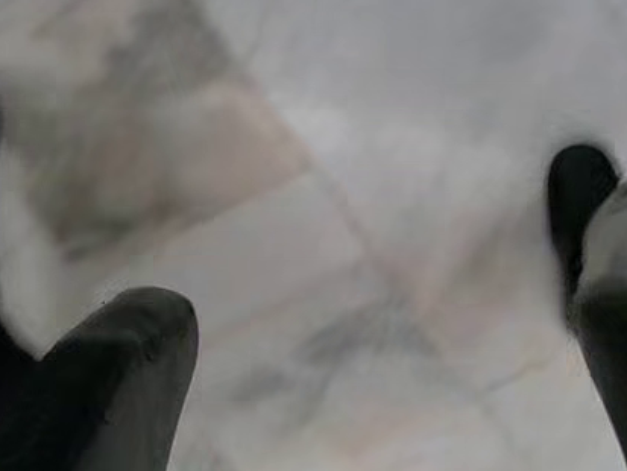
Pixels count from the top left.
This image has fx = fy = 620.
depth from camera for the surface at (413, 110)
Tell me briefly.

Measured from the camera, the surface at (413, 110) is 62.3 cm away.

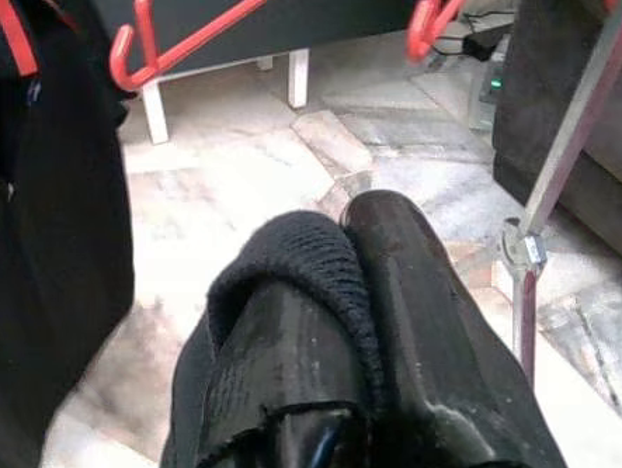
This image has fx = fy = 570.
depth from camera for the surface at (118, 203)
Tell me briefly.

Measured from the camera, the surface at (118, 203) is 72.9 cm away.

